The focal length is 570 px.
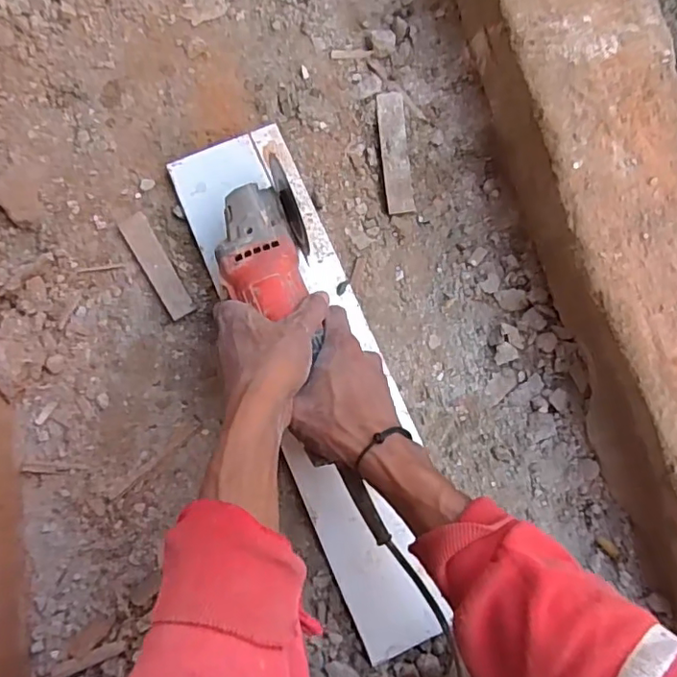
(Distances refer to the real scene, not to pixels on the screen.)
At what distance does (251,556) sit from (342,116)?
452 mm

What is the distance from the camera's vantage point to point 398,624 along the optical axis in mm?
495

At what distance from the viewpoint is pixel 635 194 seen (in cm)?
45.3

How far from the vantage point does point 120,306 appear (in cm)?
55.8

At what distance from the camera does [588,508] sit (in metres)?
0.495

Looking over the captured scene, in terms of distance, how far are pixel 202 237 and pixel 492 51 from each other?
330 mm

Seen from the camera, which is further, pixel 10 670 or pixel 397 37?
pixel 397 37

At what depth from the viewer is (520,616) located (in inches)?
12.64

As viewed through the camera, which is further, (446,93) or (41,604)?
(446,93)

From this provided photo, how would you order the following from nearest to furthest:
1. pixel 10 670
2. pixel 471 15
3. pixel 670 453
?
pixel 670 453
pixel 10 670
pixel 471 15

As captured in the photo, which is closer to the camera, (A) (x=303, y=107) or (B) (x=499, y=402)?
(B) (x=499, y=402)

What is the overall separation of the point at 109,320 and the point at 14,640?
279mm

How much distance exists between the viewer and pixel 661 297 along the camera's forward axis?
434 millimetres

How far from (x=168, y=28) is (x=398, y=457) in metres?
0.544

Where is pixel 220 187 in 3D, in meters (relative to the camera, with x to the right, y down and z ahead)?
(-0.117, -0.150, 0.565)

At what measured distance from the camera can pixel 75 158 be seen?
592 mm

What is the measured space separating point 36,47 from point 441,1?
44.0cm

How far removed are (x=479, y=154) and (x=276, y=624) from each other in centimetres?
45.9

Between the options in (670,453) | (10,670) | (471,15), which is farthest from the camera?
(471,15)

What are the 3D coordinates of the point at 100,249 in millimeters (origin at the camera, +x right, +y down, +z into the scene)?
(-236, -89, 571)

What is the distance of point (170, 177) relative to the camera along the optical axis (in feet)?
1.859

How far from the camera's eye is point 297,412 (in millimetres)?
420

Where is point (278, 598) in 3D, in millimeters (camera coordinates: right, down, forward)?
(-31, 138, 309)
